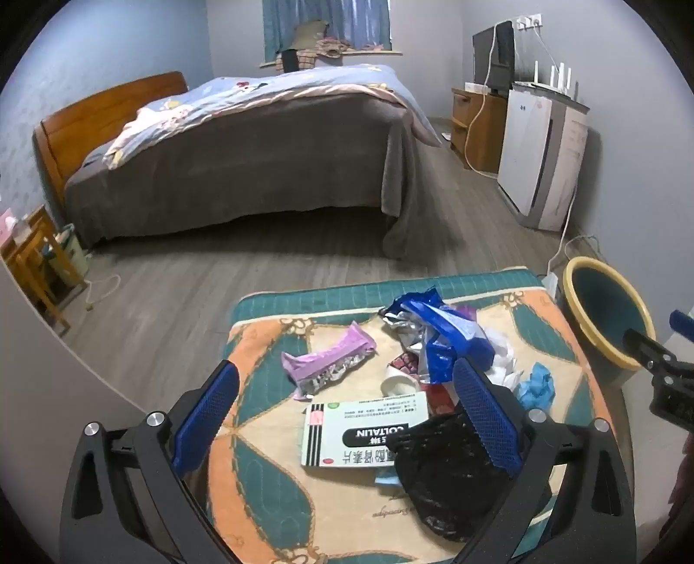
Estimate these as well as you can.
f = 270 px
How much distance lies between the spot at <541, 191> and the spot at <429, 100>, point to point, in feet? 8.0
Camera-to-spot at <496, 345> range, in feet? 0.9
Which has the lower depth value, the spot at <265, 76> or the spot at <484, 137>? spot at <484, 137>
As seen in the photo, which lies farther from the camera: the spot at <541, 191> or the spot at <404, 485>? spot at <541, 191>
